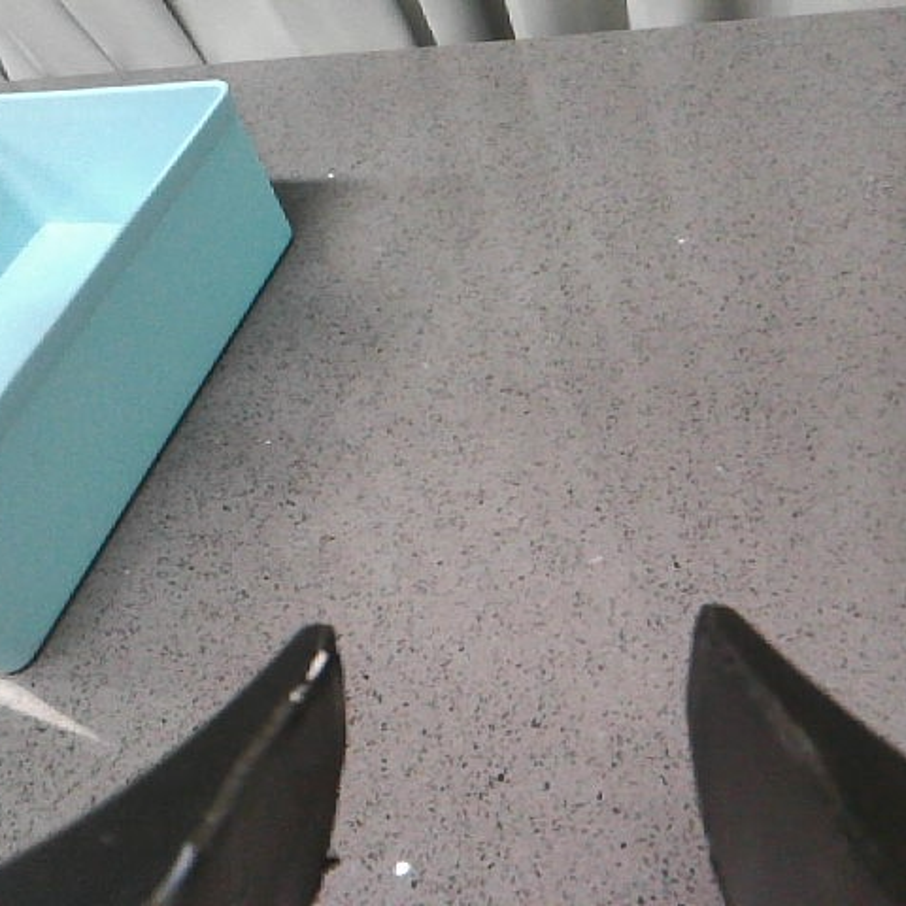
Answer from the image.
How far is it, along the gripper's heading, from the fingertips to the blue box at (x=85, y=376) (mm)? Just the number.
319
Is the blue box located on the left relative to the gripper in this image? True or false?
true
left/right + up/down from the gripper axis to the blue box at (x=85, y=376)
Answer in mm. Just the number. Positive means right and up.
-203, -58
